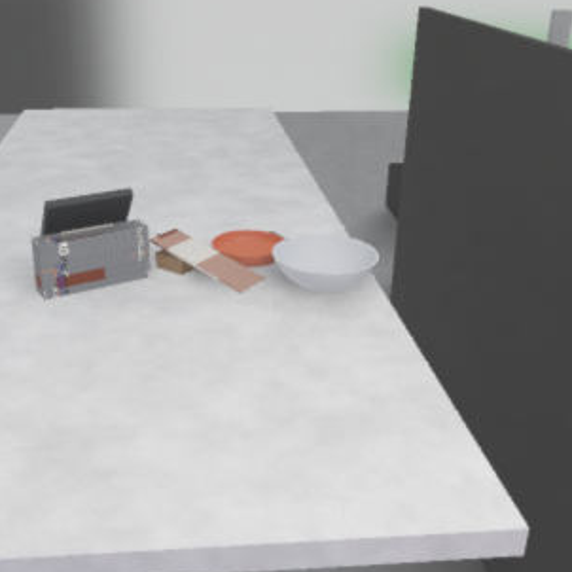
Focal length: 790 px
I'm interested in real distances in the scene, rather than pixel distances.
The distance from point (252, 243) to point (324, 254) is 11.7 centimeters.
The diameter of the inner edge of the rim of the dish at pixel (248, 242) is 9.7 centimeters.
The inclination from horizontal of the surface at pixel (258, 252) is 6 deg.
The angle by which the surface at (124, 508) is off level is 0 deg.
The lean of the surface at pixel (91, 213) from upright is 32 deg.
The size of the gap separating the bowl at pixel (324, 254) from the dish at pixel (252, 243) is 2.1 centimeters.
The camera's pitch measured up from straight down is 66 deg.
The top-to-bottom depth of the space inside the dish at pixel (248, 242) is 1.3 centimeters.
